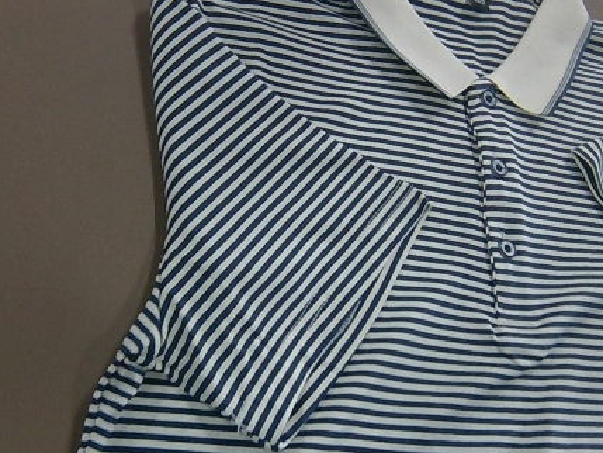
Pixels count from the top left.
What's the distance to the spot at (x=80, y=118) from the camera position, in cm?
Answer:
About 33 cm.
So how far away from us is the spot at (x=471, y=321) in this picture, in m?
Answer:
About 0.35 m.
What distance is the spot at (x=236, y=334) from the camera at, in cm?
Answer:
About 30 cm.
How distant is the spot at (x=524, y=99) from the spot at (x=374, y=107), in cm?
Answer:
About 10 cm.
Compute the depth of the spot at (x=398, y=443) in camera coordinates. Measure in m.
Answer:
About 0.31 m.
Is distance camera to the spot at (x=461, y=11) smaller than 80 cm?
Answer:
Yes.
